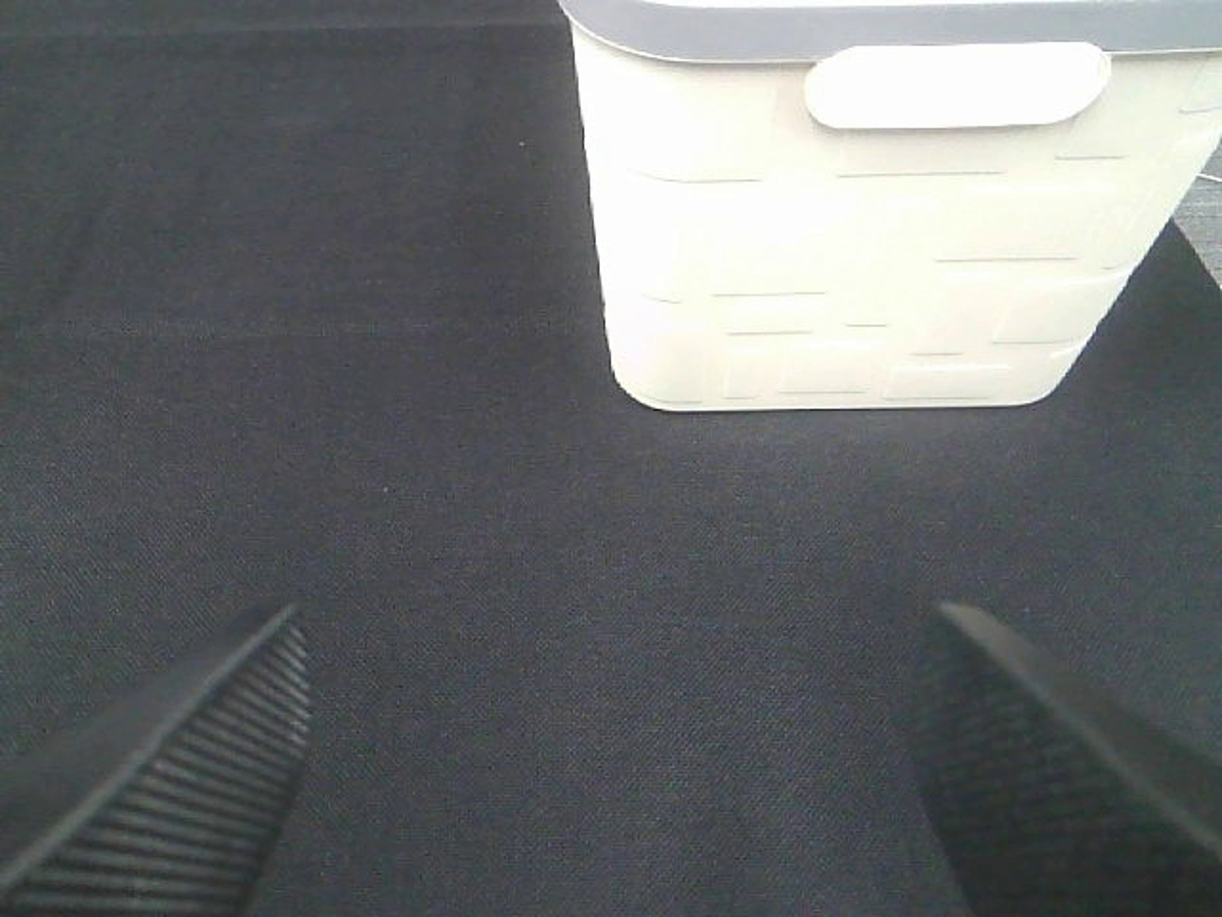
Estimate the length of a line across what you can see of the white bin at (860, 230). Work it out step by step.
True size ≈ 21.2 cm
Edge pixels: (592, 206), (1177, 206)
Size in the image = 1177 - 592 = 585 px
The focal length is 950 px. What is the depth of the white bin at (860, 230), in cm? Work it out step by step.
Distance = focal length × true size / size in the image = 950 × 21.2 / 585 = 34.4 cm
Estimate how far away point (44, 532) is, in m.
0.42
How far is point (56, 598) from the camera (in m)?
0.40
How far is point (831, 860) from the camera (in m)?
0.34
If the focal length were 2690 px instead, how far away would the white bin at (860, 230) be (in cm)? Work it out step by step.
Distance = focal length × true size / size in the image = 2690 × 21.2 / 585 = 97.5 cm
